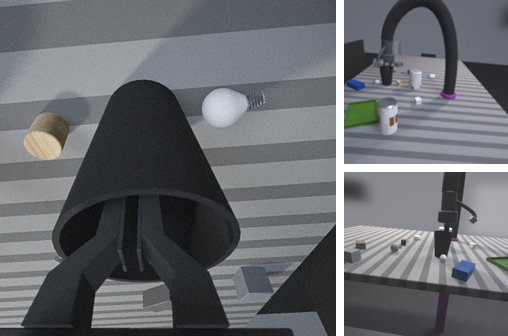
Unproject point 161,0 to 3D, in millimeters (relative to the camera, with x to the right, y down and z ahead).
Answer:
(-4, -96, 135)

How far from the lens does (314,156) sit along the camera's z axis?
0.237 metres

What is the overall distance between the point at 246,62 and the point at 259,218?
0.204m

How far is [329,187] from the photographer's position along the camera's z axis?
273 mm

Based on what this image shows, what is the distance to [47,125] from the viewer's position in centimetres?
16.4

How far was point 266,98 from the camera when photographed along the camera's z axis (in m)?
0.187

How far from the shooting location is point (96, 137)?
0.122m

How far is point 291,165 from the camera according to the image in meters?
0.242

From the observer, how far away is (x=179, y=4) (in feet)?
0.451

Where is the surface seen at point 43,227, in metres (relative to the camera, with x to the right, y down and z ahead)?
(-0.157, 0.075, 0.283)

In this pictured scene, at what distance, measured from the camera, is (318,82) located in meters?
0.182

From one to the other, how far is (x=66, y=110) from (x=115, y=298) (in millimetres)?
441

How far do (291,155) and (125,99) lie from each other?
6.73 inches

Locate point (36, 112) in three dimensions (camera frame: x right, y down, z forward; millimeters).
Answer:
(-103, -43, 175)

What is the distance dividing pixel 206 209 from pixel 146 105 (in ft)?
0.221

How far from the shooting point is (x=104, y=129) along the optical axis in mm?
121
